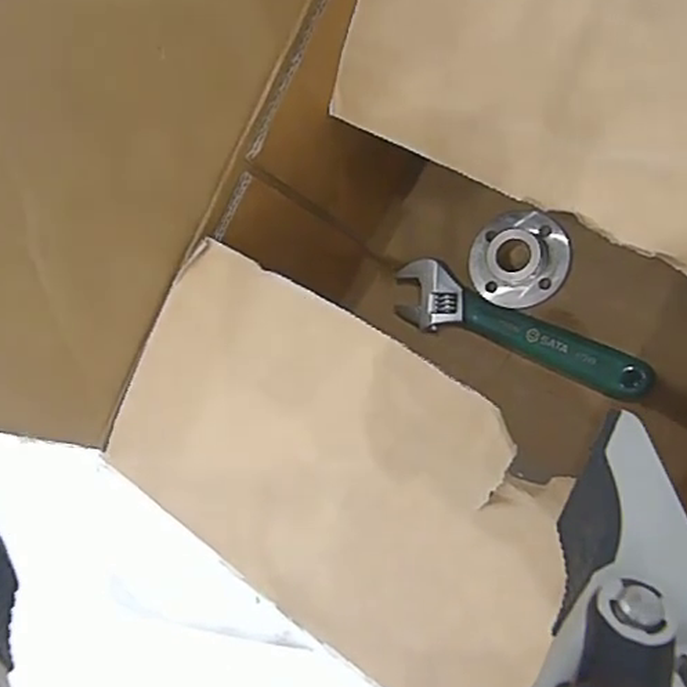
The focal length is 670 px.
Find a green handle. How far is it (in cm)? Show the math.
Pixel: (585, 361)
Endpoints: (462, 314), (650, 387)
Apparent span = sqrt((650 - 462)**2 + (387 - 314)**2) = 202 px
True span ~ 10.7 cm
Depth = focal length * true span / apparent span = 670 * 10.7 / 202 = 35.5 cm
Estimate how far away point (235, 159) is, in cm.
29.5
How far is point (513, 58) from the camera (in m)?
0.260
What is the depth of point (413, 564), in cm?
24.7
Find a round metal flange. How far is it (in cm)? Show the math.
Pixel: (517, 264)
Endpoints: (469, 259), (570, 259)
Apparent span = 570 - 469 = 101 px
True span ~ 5.5 cm
Depth = focal length * true span / apparent span = 670 * 5.5 / 101 = 36.5 cm
